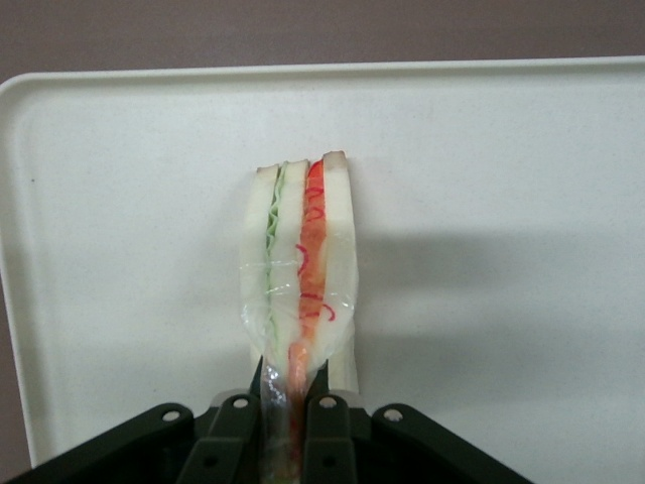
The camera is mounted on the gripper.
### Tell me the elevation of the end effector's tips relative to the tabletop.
60 millimeters

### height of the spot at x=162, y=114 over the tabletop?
0 millimeters

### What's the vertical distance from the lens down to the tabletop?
212 millimeters

